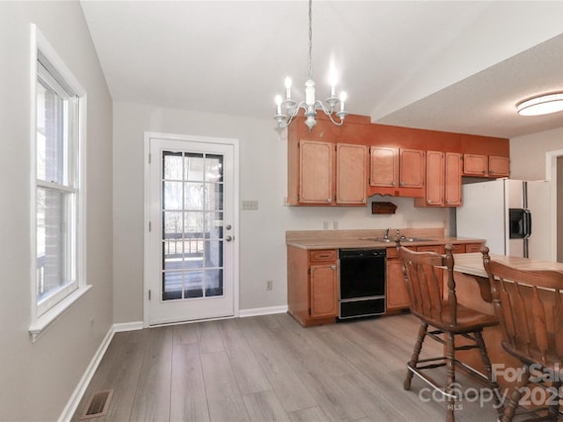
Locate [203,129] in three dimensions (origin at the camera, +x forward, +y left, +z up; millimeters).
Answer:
(3396, 949, 982)

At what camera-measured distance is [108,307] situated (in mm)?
2833

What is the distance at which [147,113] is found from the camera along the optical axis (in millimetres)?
3199

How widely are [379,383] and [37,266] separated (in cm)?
233

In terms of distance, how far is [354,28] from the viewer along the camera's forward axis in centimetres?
252

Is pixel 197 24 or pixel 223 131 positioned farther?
pixel 223 131

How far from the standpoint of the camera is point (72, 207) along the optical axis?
78.4 inches

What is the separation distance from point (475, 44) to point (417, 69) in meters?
0.63

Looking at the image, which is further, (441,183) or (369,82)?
(441,183)

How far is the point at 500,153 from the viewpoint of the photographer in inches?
179

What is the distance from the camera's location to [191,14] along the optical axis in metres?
2.25

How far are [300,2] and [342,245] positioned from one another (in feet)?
7.87

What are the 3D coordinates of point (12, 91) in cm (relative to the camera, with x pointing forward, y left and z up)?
(119, 115, 51)

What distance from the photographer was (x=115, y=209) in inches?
121

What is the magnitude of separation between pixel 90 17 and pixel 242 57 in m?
1.25

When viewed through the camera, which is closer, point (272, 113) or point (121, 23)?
point (121, 23)

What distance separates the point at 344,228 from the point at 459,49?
2340mm

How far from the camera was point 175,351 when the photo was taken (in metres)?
2.62

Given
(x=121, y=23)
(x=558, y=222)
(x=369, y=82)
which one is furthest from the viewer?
(x=558, y=222)

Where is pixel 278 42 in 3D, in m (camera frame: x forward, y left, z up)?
(2.58, 0.03, 1.55)

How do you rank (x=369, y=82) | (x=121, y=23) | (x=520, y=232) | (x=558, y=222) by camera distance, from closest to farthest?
(x=121, y=23) → (x=369, y=82) → (x=520, y=232) → (x=558, y=222)

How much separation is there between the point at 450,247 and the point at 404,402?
3.75 feet

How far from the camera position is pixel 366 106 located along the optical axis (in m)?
3.63
